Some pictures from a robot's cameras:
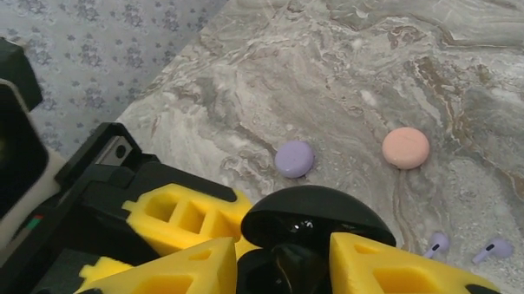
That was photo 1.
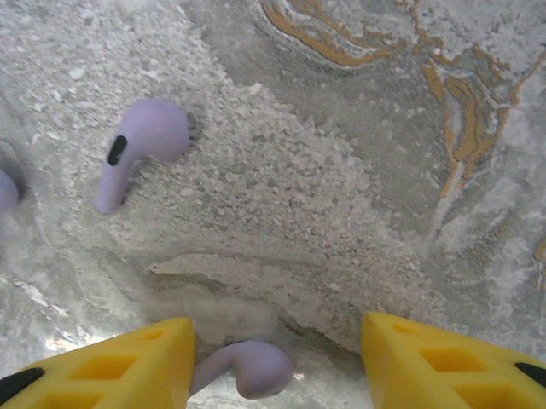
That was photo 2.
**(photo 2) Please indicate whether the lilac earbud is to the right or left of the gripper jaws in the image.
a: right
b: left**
b: left

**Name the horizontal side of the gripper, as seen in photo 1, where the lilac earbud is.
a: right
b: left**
a: right

